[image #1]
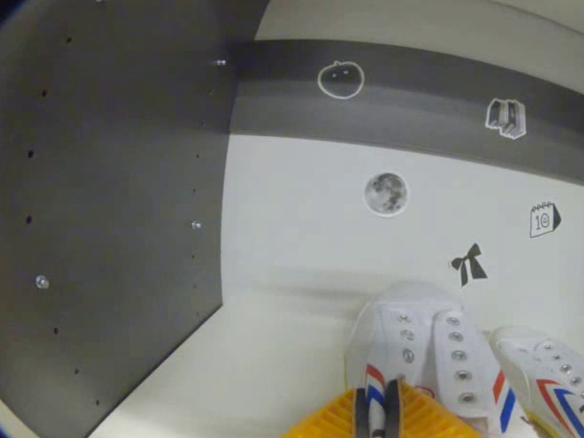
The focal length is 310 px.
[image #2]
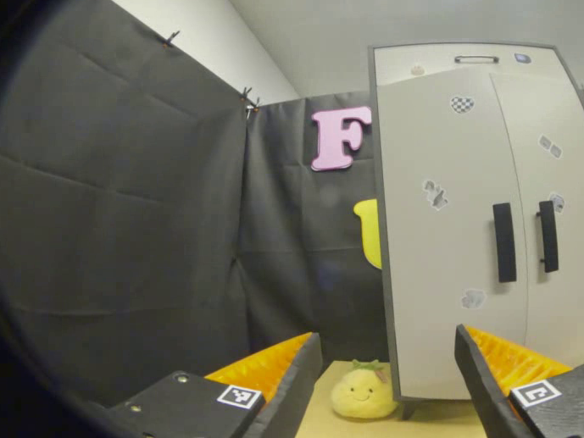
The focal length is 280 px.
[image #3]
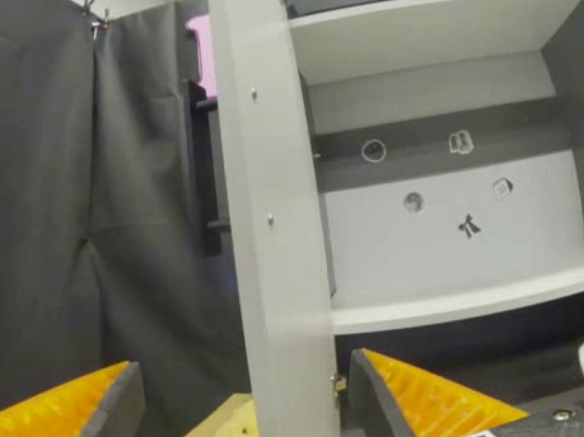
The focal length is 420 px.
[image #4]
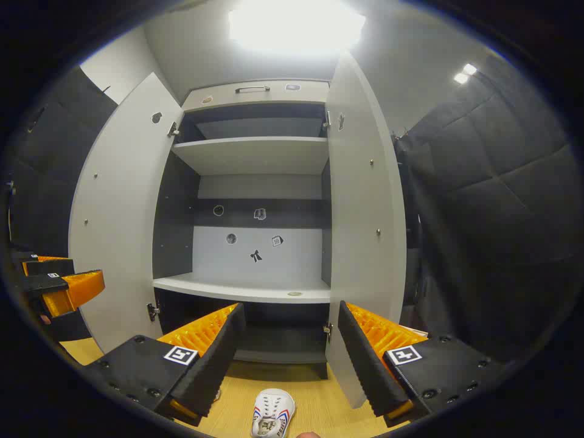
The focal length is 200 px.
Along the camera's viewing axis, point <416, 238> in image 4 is 966 mm out.
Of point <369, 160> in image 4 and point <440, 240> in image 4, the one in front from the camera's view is point <369, 160> in image 4.
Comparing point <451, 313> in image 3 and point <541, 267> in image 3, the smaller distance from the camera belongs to point <451, 313> in image 3.
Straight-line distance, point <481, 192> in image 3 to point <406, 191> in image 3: 153 mm.
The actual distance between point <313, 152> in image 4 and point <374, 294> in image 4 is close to 475 mm.
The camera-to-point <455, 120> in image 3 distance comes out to 755 mm.
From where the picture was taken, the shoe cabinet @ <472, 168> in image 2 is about 430 mm away.
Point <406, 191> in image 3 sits 772 mm from the camera.
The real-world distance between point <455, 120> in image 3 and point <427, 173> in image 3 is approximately 137 mm.
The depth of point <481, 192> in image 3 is 739 mm.
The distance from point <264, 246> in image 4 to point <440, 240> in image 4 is 884 mm.
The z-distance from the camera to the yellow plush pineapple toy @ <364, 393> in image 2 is 538 mm.
